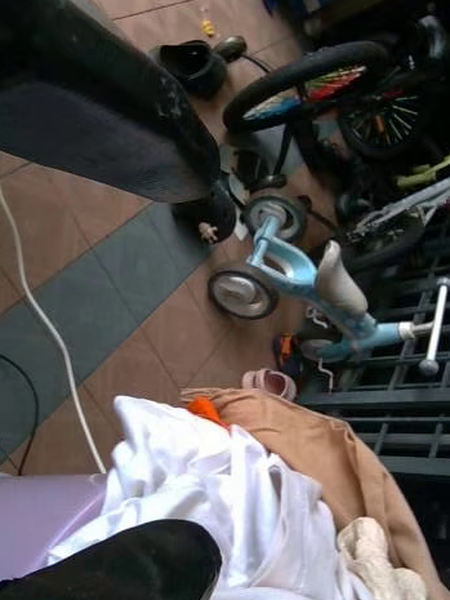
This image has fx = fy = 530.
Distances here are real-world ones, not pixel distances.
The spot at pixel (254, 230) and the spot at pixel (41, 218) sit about 2.1 feet from each other.
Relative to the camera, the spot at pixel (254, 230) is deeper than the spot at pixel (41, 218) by 1.5 feet.
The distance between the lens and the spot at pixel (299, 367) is 4.9 feet.
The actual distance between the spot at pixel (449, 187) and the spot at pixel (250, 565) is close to 5.4 feet.
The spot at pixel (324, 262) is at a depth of 4.2 feet.
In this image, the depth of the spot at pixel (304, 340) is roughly 4.9 feet.
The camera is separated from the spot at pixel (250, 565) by 0.8 feet.
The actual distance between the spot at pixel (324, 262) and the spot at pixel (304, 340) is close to 1.0 feet.
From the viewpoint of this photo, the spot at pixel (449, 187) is 5.5 feet away.
